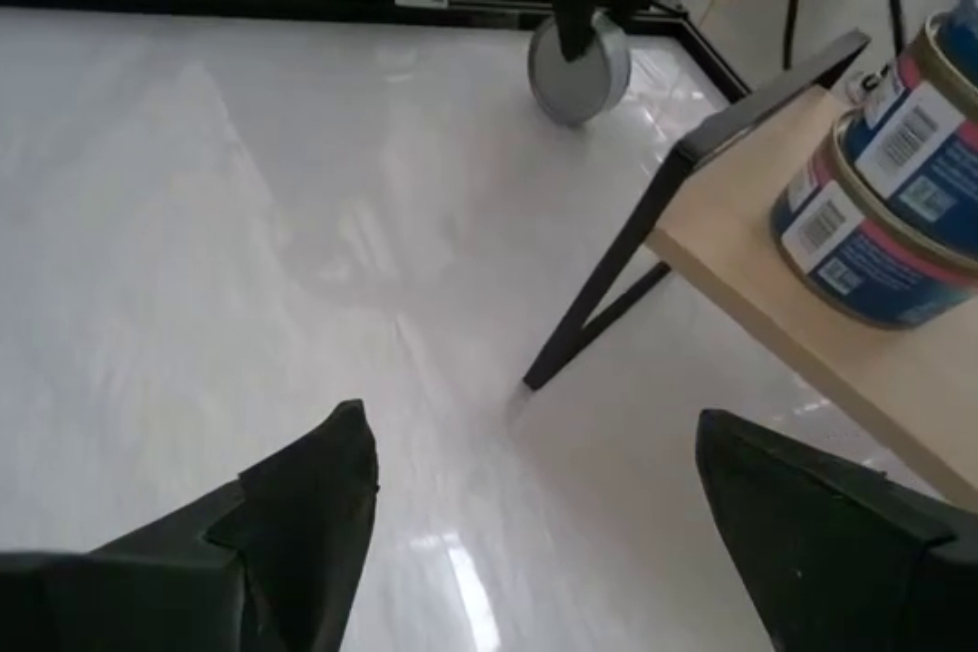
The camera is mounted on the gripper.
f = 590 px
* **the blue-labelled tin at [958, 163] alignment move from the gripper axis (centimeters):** right 13.3 / up 4.0
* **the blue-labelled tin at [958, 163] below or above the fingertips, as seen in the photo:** above
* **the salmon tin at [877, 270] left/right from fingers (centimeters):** right 13.0
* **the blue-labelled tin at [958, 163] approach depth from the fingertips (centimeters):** 9.0
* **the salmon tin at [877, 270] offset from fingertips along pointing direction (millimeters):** 111
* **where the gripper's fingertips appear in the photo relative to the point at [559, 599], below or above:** above
